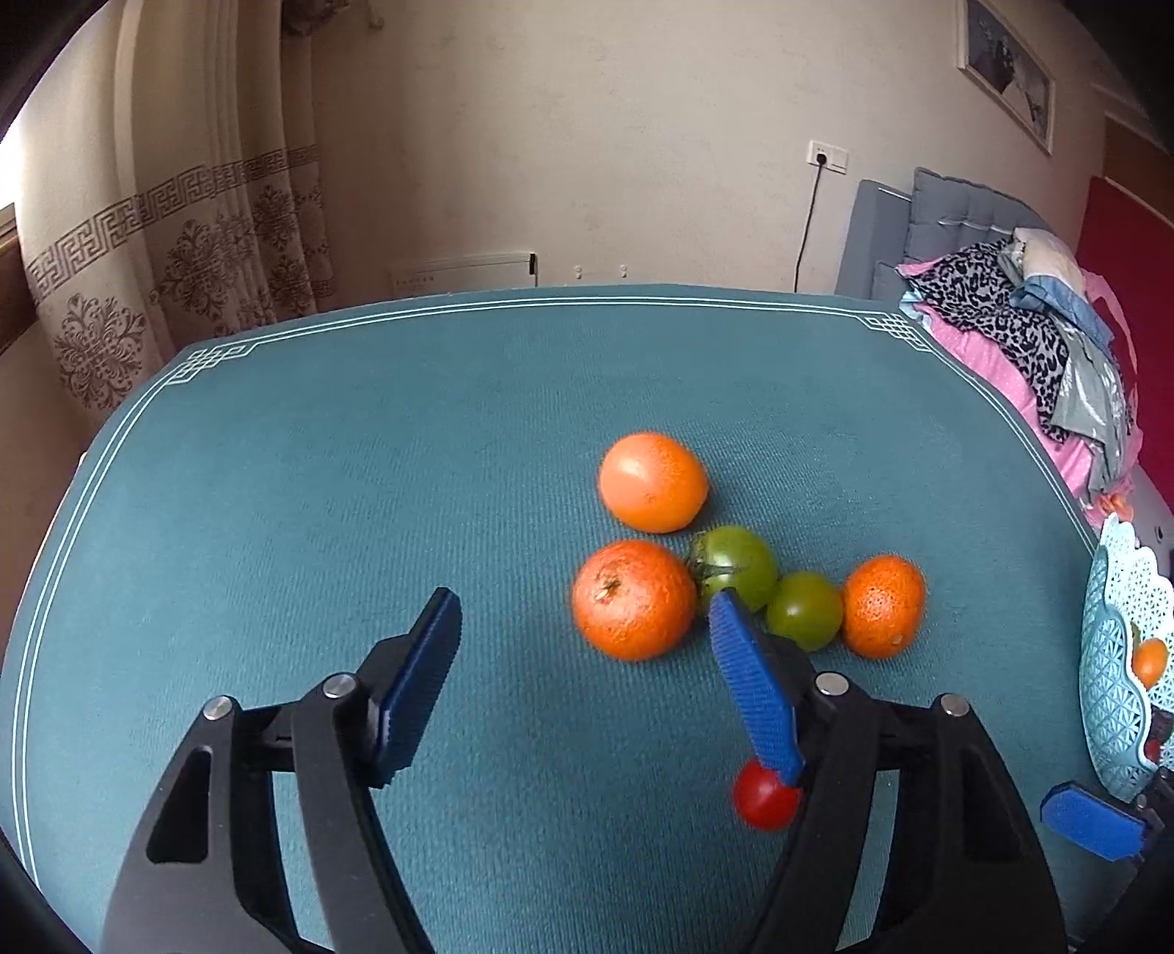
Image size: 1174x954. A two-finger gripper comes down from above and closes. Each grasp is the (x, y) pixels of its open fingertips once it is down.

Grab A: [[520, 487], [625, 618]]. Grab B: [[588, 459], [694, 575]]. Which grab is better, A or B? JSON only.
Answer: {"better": "B", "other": "misses"}

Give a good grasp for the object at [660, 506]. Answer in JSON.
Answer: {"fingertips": [[582, 483], [713, 528]]}

